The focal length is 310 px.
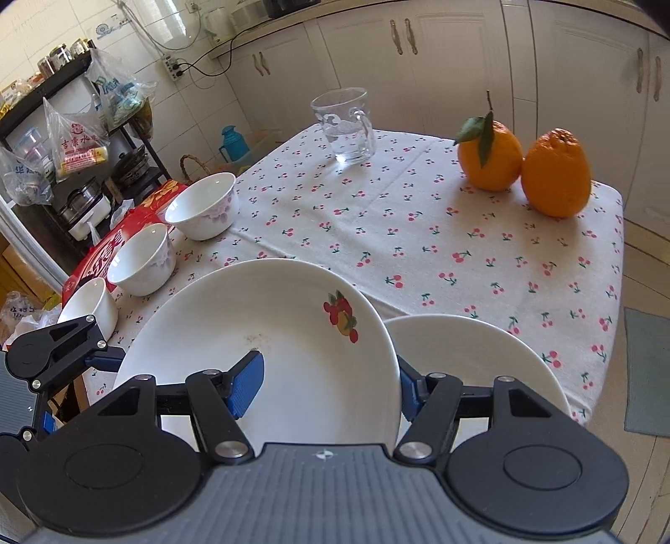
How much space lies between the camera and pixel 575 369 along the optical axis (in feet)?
0.548

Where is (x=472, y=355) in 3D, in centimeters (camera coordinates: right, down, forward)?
(9.5, 4.3, 18.0)

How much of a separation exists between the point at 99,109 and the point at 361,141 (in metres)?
1.221

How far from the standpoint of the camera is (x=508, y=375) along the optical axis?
0.529 feet

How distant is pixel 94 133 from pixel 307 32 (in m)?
0.986

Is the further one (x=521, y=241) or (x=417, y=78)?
(x=417, y=78)

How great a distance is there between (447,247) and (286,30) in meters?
1.375

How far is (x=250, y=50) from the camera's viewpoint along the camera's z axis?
49.17 inches

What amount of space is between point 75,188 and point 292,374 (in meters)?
1.712

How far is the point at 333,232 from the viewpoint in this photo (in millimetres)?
334

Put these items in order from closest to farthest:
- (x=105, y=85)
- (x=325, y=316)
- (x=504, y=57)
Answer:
(x=325, y=316) → (x=504, y=57) → (x=105, y=85)

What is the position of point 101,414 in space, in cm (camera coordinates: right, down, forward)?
(-5.9, 3.3, 6.2)

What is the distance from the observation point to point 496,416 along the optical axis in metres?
0.064

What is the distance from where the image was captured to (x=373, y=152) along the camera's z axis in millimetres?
420

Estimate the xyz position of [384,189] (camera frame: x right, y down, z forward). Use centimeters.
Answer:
(7.3, -11.9, 36.2)

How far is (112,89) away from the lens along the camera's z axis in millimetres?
847

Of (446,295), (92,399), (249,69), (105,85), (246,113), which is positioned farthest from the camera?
(246,113)

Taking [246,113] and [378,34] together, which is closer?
[378,34]

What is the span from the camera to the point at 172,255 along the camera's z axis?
36.9cm

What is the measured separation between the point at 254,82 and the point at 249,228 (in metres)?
1.534

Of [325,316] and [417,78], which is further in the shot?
[417,78]

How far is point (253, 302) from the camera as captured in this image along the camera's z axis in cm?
17.6

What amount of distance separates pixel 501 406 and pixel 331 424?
0.085 metres
